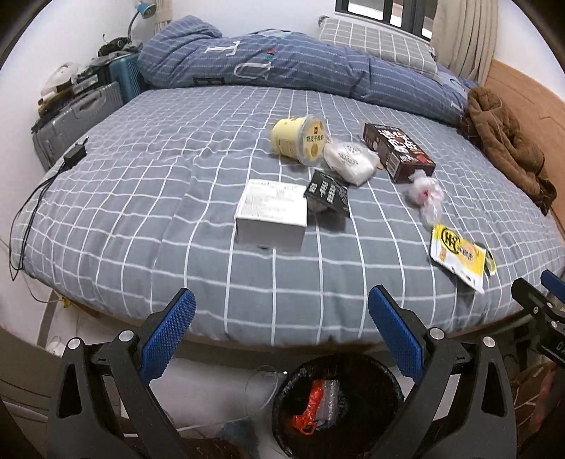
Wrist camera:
Of pixel x=371, y=405 and pixel x=417, y=342, the more remote from the camera is pixel x=371, y=405.
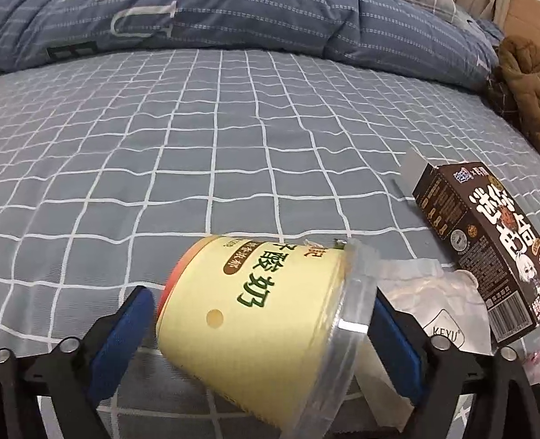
Of pixel x=46, y=264 and pixel x=262, y=425, the more remote from the camera is pixel x=46, y=264.
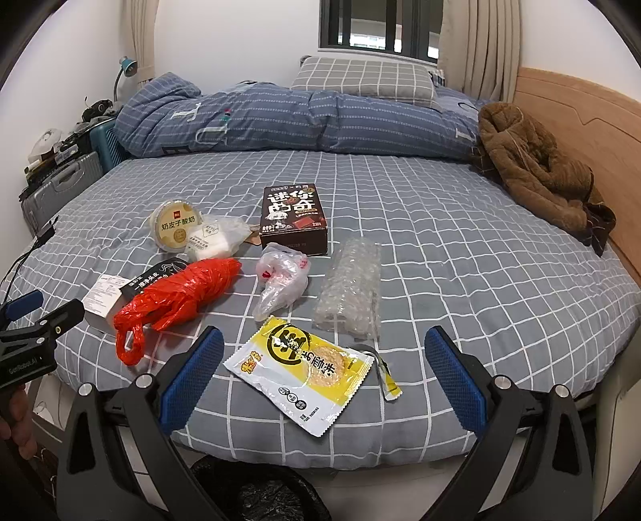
Of pixel x=239, y=412 and pixel x=460, y=228, the more remote from the camera is pixel x=460, y=228.
